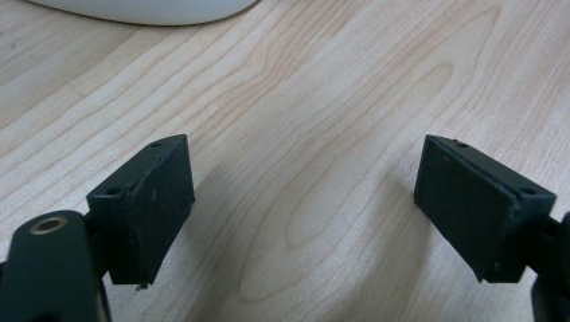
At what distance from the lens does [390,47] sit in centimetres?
13.1

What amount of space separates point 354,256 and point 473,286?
0.038 metres

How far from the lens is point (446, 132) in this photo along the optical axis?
0.372ft

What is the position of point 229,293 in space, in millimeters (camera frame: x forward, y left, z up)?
(89, 17, -41)

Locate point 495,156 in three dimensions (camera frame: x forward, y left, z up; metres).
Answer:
(0.109, -0.079, 0.002)

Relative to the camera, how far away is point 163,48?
13.0 centimetres

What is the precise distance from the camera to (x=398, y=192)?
0.103 metres

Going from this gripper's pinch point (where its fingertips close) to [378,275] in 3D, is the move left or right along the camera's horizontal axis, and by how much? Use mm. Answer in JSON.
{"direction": "right", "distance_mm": 19}

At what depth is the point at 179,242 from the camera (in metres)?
0.095

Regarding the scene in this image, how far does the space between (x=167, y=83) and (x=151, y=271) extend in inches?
3.34

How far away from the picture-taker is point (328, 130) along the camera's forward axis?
113 mm

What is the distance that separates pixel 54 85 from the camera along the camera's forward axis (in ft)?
0.398

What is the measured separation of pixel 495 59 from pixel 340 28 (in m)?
0.070

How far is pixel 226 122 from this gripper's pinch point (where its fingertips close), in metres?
0.037

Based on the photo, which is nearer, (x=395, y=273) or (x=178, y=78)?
(x=395, y=273)

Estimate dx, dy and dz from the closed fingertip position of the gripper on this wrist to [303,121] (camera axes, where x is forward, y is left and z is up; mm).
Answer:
(3, 3, 18)

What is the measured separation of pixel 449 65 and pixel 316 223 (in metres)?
0.093

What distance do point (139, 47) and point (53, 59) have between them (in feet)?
0.121

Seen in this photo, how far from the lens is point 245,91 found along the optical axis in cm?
12.0

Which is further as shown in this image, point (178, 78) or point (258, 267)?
point (178, 78)

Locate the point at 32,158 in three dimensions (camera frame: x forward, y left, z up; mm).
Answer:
(107, 93, 1)

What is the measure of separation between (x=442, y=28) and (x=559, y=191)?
0.274ft

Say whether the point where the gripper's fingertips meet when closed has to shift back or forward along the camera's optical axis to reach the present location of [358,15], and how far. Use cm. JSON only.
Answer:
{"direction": "forward", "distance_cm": 2.7}

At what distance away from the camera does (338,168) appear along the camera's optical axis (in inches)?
4.20
